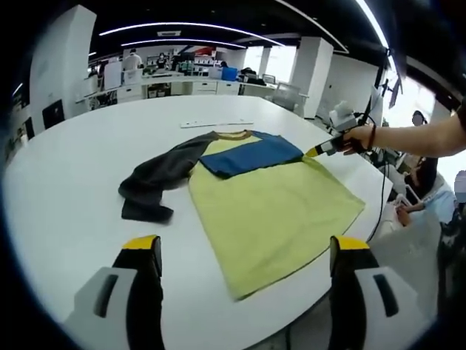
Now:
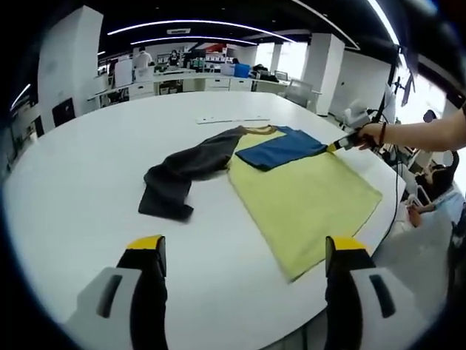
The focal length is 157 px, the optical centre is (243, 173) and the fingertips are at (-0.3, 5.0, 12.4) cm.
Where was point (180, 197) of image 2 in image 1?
[156, 203]
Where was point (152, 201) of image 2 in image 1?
[133, 207]
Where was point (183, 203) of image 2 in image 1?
[160, 208]
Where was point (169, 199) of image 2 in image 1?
[146, 206]
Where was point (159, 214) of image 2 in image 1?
[142, 219]
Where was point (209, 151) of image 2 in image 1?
[177, 157]
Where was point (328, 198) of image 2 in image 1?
[304, 206]
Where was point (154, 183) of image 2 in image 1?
[128, 194]
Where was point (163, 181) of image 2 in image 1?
[137, 191]
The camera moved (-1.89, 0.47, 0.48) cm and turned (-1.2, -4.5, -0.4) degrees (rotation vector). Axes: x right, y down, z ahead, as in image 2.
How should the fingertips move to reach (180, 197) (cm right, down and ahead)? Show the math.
Match in image 1: (156, 203)
Lens distortion: too large to triangulate
Estimated depth: about 24.0 cm
Right of the camera: about -10.2 cm
Down from the camera: about 3.8 cm
Offset = (right, down, depth) - fingertips = (-10.2, 3.8, 24.0) - (-0.3, 5.0, 12.4) = (-9.9, -1.2, 11.6) cm
Would closing now pinch that exact spot? no
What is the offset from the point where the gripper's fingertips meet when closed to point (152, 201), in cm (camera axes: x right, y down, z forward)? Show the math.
Match in image 1: (133, 207)
Lens distortion: too large to triangulate
Estimated depth: about 23.0 cm
Right of the camera: about -15.3 cm
Down from the camera: about 4.7 cm
Offset = (right, down, depth) - fingertips = (-15.3, 4.7, 23.0) - (-0.3, 5.0, 12.4) = (-15.0, -0.3, 10.6) cm
Would closing now pinch that exact spot? no
